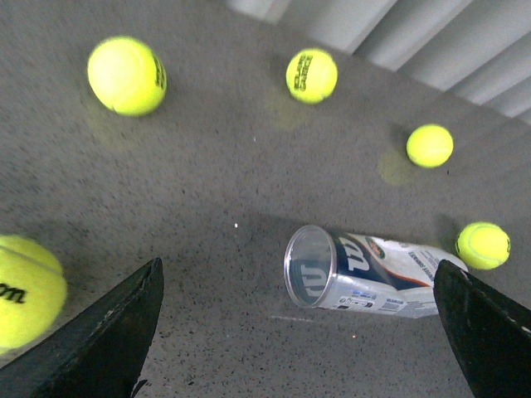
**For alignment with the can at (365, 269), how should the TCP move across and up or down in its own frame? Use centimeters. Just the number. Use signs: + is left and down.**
-8.2, 13.2

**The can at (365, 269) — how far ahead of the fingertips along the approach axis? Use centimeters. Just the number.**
15.1

